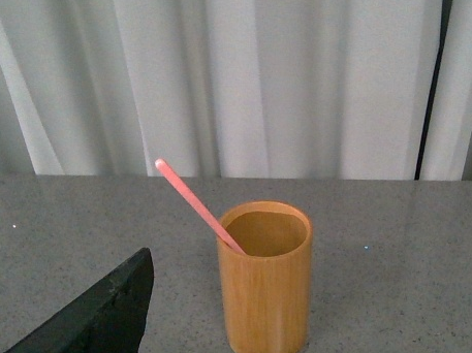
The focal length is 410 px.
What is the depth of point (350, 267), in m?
0.482
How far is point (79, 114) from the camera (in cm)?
62.9
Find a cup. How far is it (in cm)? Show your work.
Position in the image: (264, 281)
Edges: (221, 282), (309, 282)
Apparent span = 309 - 221 = 88 px
Physical span ≈ 7.3 cm
Depth = focal length * physical span / apparent span = 410 * 7.3 / 88 = 34.0 cm
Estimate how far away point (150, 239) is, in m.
0.529
